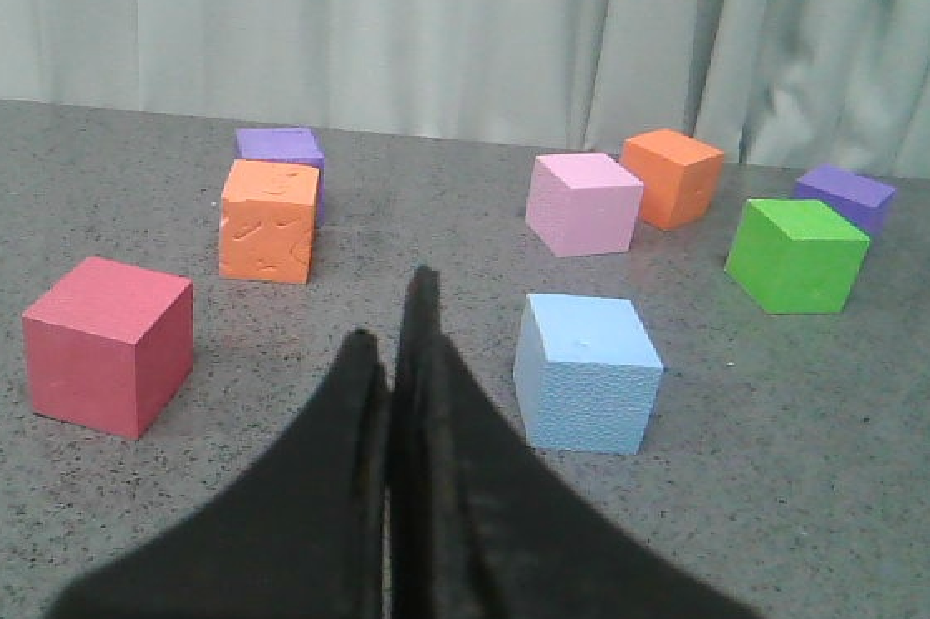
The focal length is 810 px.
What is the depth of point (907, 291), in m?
0.63
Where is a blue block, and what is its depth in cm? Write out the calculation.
Location: (588, 370)
Endpoints: (581, 450), (593, 297)
Size in pixels = √((593 - 581)² + (450 - 297)²) = 153 px
True size ≈ 8.3 cm
Distance = focal length · true size / size in pixels = 810 · 8.3 / 153 = 43.9 cm
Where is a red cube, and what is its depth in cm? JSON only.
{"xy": [108, 337], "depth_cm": 38.6}
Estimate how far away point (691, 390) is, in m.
0.49
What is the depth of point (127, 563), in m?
0.06
